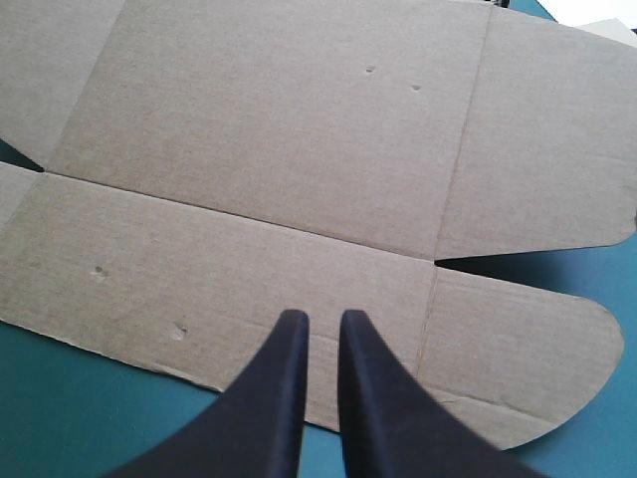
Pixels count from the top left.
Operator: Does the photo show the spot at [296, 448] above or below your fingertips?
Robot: below
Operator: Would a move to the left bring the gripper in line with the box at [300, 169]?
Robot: yes
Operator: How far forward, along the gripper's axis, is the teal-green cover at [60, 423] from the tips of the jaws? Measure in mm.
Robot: 100 millimeters
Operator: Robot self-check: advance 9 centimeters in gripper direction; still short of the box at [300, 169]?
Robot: yes
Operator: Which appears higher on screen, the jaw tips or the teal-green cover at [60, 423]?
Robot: the jaw tips
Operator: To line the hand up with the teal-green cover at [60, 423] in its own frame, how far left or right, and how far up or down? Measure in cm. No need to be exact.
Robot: left 14 centimeters and down 12 centimeters
